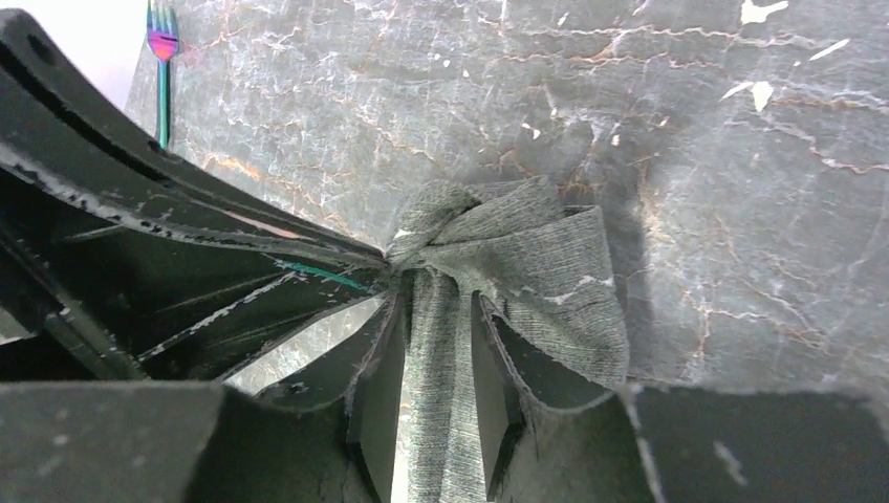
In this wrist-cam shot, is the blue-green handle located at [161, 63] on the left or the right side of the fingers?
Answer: left
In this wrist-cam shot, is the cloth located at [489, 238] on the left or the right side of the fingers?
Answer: right
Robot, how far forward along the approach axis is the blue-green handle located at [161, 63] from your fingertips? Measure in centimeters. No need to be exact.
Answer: 31 centimeters
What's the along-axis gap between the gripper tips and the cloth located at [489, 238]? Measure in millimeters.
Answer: 15 millimeters
